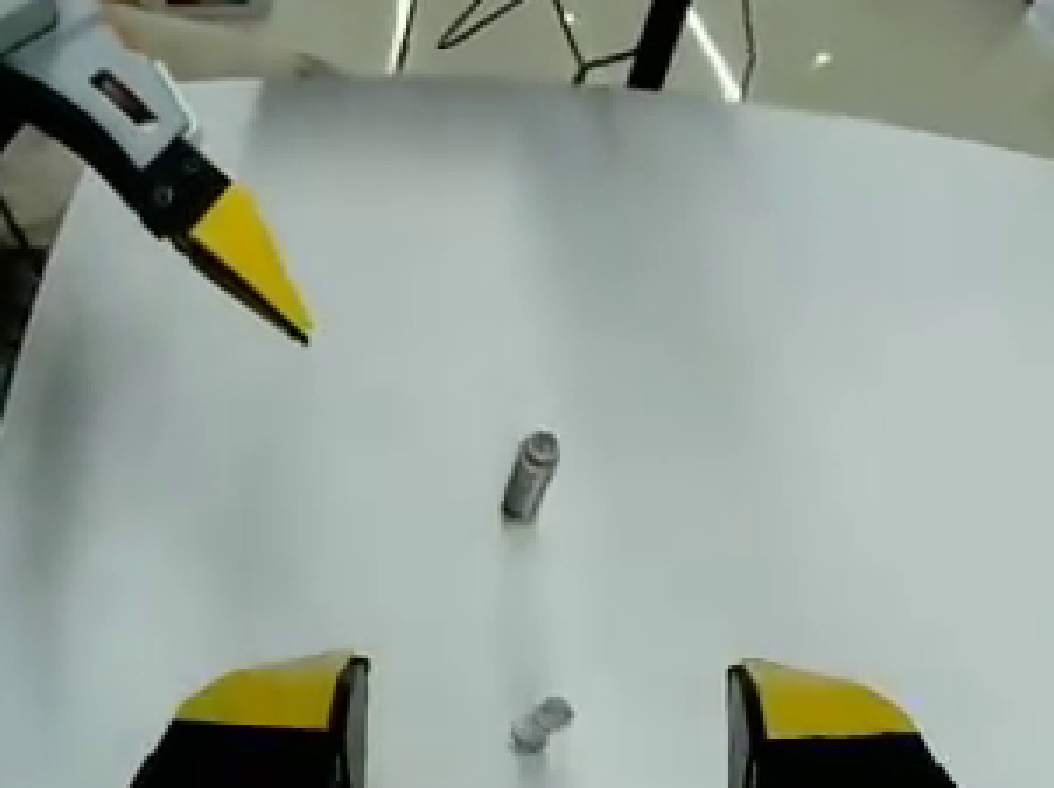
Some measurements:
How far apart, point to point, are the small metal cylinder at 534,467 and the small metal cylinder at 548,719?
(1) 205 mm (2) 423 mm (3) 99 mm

(3)

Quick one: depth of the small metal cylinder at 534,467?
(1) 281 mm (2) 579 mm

(1)

